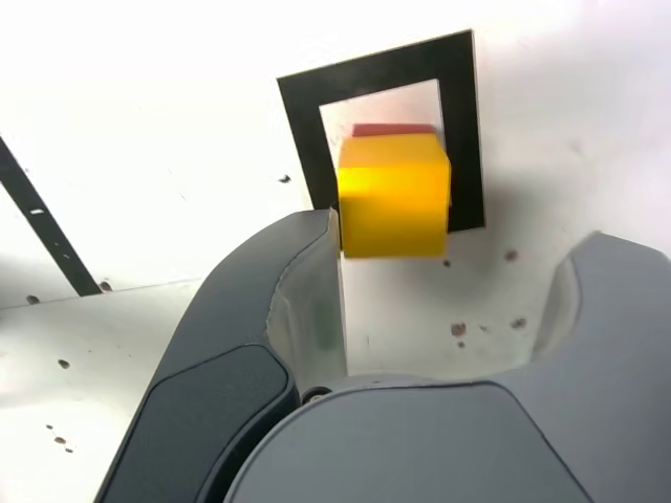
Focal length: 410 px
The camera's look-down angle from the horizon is 59 degrees.
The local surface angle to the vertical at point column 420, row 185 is 79 degrees.
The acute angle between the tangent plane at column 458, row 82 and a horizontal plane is 0 degrees.
